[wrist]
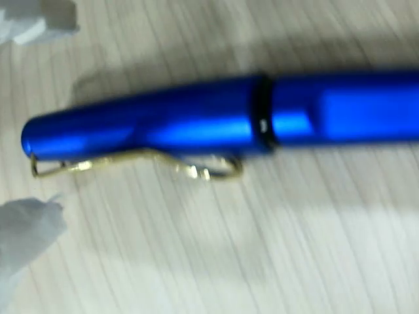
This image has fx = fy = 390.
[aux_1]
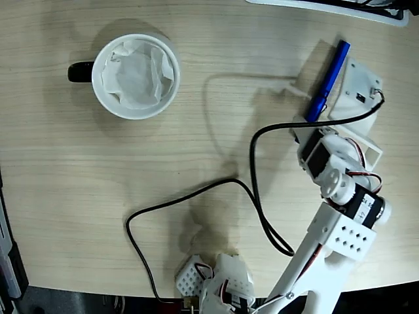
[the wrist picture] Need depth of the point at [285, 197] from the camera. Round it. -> 6 centimeters.
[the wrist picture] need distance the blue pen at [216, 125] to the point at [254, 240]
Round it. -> 2 centimeters.
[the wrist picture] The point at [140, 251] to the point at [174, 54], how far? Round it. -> 4 centimeters.
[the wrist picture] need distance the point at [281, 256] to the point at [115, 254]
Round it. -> 4 centimeters.
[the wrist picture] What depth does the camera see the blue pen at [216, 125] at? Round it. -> 6 centimeters.
